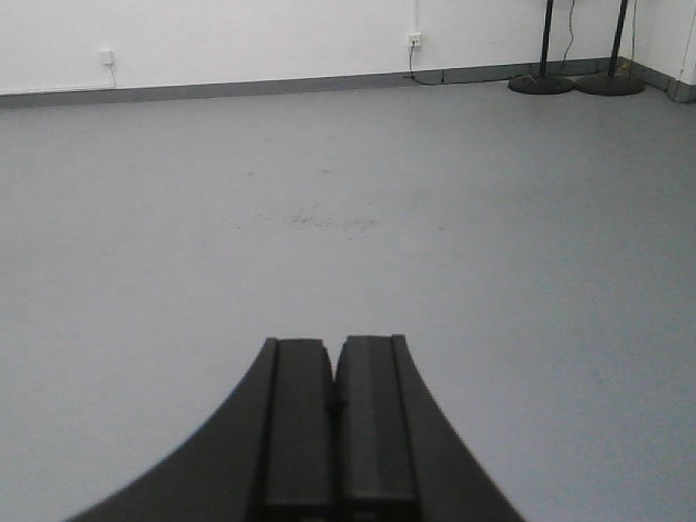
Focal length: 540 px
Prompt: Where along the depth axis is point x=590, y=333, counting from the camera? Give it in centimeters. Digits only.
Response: 141.5

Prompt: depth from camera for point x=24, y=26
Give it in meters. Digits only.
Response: 3.366

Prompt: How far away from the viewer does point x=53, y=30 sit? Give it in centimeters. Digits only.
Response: 337.8

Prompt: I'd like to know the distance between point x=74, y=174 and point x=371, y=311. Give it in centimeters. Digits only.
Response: 179.4

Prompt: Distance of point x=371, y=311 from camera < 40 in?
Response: no

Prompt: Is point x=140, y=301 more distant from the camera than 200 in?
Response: no

